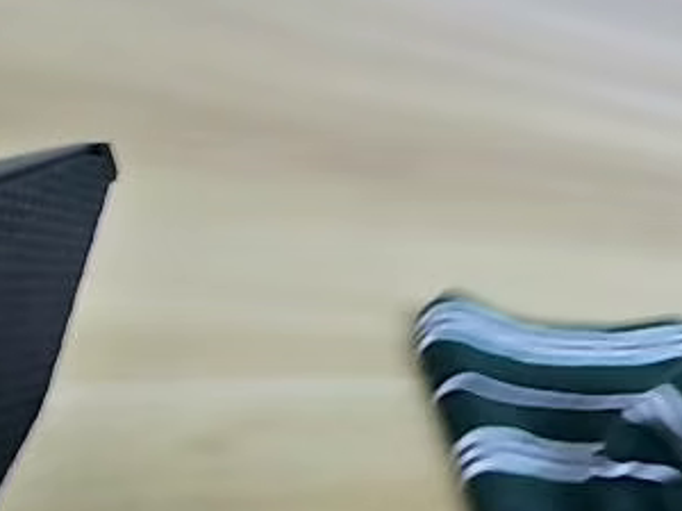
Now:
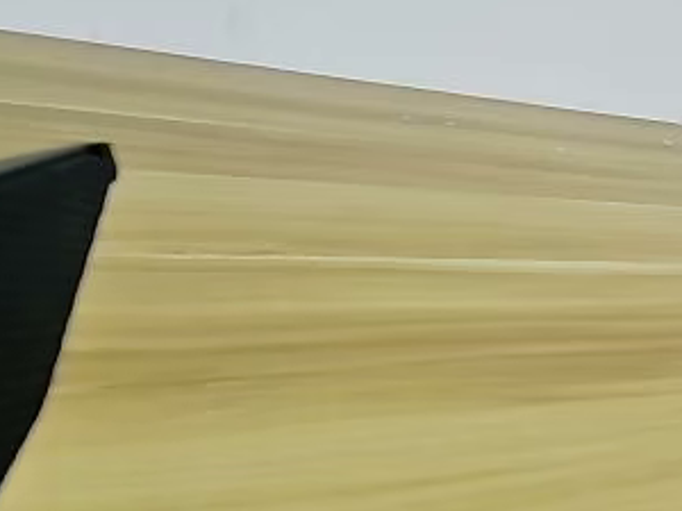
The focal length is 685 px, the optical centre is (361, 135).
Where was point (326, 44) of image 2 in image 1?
out of view
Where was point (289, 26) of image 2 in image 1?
out of view
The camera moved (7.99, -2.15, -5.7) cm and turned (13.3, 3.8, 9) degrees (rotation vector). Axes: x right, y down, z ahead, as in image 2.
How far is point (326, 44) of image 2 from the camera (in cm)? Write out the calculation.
Same point in image 1: out of view, so can't triangulate
Depth by eye: about 61.8 cm
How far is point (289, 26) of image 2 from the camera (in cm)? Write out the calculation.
Same point in image 1: out of view, so can't triangulate
Depth by eye: about 60.5 cm
